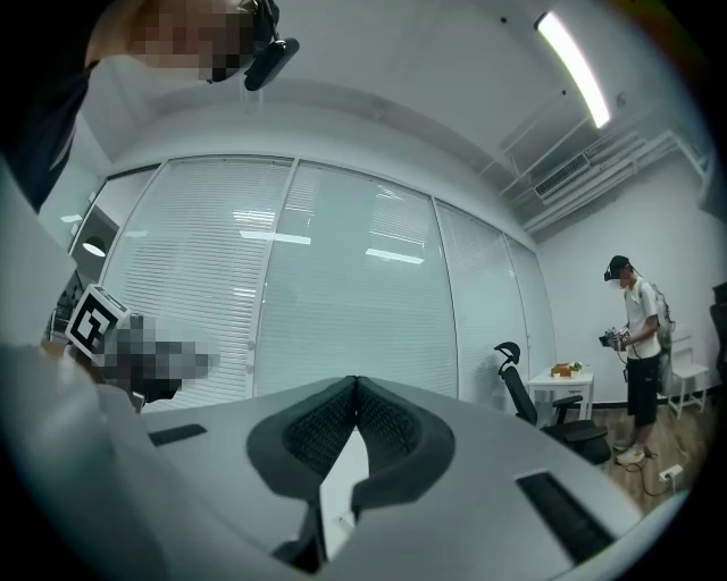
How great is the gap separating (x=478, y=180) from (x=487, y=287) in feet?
5.166

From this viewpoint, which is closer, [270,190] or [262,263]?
[262,263]

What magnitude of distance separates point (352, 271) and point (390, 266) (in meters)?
0.220

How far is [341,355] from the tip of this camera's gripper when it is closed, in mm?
668

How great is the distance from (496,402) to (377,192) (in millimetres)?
1739

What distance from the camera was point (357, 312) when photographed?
803mm

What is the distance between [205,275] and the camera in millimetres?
619

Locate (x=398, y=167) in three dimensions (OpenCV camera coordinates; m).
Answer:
(0.291, -1.023, 1.236)

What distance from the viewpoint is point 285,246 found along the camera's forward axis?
30.84 inches

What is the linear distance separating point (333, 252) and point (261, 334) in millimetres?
509

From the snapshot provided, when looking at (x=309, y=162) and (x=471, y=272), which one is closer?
(x=309, y=162)

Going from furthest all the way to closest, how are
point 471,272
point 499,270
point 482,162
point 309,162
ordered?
1. point 482,162
2. point 499,270
3. point 471,272
4. point 309,162

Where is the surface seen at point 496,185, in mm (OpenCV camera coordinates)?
(2008, -1572, 1950)

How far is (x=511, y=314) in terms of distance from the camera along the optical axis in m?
1.207

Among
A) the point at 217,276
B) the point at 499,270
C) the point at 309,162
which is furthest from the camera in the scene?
the point at 499,270

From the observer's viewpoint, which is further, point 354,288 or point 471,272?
point 471,272

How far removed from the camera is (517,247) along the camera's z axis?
5.258 feet

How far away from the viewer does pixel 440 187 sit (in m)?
1.336

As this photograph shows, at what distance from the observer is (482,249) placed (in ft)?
4.240

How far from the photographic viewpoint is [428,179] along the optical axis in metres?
1.315

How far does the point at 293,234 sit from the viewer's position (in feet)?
2.667

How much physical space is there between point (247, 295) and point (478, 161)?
2896mm

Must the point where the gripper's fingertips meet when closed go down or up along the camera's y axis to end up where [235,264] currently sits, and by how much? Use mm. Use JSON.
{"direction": "up", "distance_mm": 168}

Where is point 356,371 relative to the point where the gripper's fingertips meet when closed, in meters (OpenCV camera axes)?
(-0.025, 0.313, 0.616)

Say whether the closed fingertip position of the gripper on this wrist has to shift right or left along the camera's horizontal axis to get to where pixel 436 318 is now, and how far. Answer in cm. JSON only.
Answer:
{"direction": "right", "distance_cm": 42.9}

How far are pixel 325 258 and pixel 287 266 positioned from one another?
7.29 inches

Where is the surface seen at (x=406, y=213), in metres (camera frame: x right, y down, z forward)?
(0.293, -0.521, 1.098)
